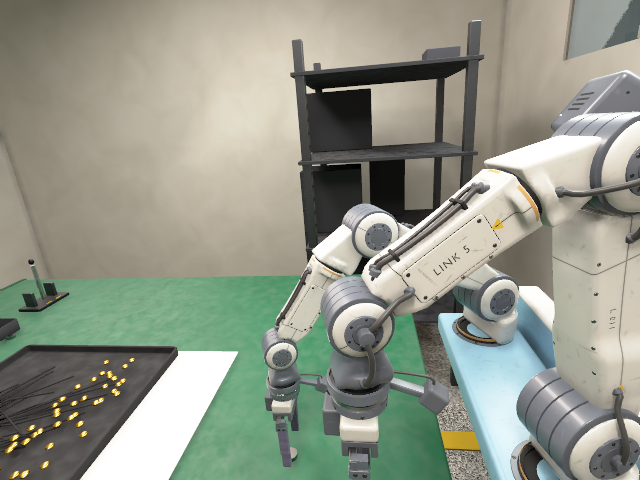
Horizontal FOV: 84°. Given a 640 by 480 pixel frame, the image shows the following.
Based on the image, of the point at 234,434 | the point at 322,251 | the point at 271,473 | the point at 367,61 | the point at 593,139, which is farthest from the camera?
the point at 367,61

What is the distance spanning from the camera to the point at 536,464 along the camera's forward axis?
51.3 cm

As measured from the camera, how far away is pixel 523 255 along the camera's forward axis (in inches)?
91.03

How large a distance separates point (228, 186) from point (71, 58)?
1.61 metres

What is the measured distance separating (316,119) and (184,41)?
147.4 cm

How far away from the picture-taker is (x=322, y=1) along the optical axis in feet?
8.48

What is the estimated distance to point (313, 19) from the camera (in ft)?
8.63

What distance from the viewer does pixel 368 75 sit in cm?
179.5

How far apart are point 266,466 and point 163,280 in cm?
128.6

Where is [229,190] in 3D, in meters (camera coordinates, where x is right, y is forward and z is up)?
(-0.791, 3.125, 0.433)

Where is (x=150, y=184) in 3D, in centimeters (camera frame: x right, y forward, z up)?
(-151.4, 319.5, 49.6)

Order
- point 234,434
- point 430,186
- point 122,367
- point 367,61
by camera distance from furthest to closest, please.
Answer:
point 430,186 > point 367,61 > point 122,367 > point 234,434

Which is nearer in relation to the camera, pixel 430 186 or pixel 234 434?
pixel 234 434

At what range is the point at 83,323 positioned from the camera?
1.47m

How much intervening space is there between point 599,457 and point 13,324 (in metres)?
1.85

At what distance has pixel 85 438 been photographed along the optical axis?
2.920 ft

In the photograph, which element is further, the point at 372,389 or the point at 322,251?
the point at 322,251

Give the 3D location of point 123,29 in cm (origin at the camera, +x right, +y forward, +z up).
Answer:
(-154.3, 280.9, 165.3)

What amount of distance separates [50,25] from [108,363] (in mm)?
3081

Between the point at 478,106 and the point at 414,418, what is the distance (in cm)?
249.3

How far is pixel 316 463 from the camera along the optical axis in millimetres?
789

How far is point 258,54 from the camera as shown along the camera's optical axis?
2.75 metres
